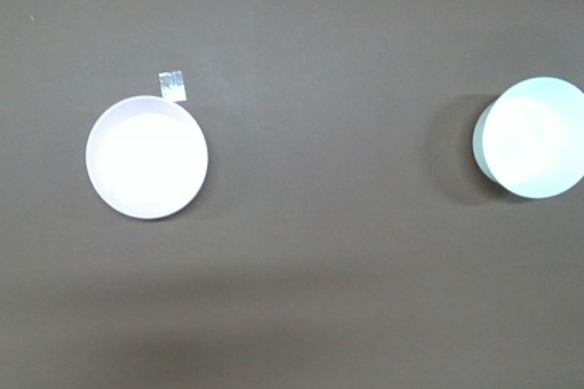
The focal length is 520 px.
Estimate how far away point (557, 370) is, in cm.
58.9
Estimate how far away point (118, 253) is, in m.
0.563
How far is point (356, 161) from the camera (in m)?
0.551
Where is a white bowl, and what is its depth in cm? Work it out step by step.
Position in the image: (537, 133)
Opposite edges: (496, 180), (582, 93)
Size in pixels = √((582 − 496)² + (180 − 93)²) = 122 px
Real size ≈ 11.7 cm
Depth = focal length × real size ÷ size in pixels = 520 × 11.7 ÷ 122 = 49.9 cm
